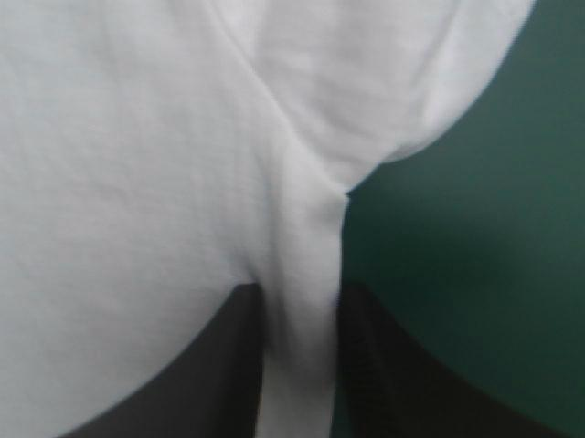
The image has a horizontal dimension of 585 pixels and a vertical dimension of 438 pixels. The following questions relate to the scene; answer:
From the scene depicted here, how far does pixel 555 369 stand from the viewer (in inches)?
4.41

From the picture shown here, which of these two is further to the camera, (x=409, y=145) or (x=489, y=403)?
(x=409, y=145)

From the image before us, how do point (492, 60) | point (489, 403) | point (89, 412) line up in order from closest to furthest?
point (489, 403) → point (492, 60) → point (89, 412)

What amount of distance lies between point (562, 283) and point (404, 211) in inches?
1.62

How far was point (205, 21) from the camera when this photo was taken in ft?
0.31

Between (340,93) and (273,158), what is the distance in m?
0.02

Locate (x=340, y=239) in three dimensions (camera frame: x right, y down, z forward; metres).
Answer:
(0.011, 0.010, 0.103)

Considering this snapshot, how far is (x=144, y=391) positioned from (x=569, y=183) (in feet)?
0.31

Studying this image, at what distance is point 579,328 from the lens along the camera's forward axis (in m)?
0.11

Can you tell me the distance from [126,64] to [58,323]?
67 mm

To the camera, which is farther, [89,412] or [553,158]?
[89,412]

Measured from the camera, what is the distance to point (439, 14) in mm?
92

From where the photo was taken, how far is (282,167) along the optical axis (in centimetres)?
9.9

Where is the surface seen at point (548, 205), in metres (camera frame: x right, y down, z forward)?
(0.057, 0.002, 0.101)

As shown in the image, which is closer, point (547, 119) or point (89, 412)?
point (547, 119)

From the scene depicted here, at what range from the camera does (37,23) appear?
0.10 m

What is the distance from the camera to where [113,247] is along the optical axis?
0.11m

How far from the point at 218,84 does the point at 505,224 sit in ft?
0.23

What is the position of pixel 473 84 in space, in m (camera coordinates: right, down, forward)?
(0.038, -0.024, 0.095)

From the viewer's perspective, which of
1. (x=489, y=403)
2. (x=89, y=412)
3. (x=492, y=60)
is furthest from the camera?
(x=89, y=412)

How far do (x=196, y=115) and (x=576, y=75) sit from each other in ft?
0.26

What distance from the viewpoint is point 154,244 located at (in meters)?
0.10

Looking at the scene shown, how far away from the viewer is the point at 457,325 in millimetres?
110
